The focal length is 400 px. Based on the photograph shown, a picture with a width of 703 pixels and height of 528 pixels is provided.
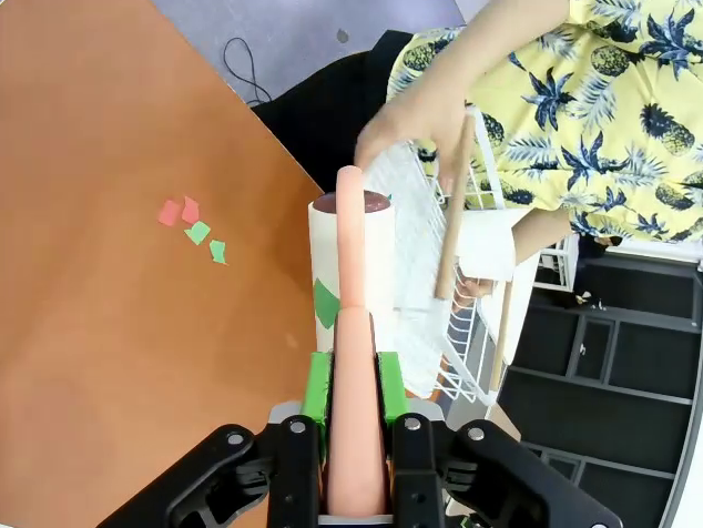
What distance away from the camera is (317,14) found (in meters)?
1.567

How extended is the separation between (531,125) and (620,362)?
189.64 inches

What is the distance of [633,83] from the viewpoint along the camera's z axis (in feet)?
1.328

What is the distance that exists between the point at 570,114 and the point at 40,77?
2.090ft

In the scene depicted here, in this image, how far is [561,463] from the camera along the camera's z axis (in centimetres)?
381.8

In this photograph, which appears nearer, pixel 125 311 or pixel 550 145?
pixel 125 311

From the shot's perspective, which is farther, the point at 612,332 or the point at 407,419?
the point at 612,332

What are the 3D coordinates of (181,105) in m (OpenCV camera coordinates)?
(-0.192, -0.179, 0.402)

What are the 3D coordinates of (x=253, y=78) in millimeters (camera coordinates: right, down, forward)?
(-365, -693, 1362)

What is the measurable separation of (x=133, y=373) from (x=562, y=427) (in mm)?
4915

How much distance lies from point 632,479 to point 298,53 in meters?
4.983

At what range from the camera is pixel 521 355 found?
190.26 inches

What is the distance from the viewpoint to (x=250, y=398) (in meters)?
0.530

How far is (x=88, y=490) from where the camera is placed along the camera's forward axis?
336mm

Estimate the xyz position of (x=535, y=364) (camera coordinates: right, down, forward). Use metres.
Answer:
(2.337, 1.272, 4.652)

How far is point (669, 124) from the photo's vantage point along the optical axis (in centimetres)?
39.4

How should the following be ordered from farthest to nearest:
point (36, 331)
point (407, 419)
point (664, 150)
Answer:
point (664, 150) > point (36, 331) > point (407, 419)

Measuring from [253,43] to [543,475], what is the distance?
62.56 inches

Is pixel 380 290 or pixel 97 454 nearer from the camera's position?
pixel 380 290

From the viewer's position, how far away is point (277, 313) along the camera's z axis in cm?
55.8

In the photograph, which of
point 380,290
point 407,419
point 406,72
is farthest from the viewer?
point 406,72

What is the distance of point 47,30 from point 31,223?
192 mm

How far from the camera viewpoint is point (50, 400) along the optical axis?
310mm
